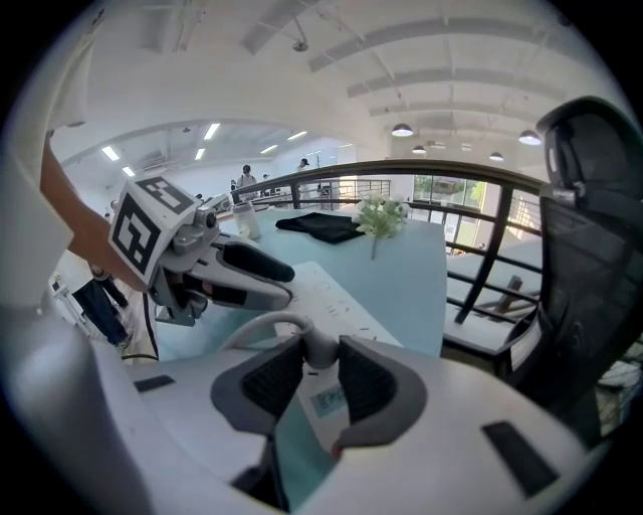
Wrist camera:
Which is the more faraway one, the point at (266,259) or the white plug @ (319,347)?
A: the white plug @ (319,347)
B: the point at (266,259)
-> B
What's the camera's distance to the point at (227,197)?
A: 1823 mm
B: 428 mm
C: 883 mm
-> A
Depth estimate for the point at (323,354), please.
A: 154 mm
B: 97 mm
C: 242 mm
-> B
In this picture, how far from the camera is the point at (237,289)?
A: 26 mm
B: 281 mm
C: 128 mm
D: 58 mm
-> C
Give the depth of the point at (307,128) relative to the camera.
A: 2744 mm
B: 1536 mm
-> A
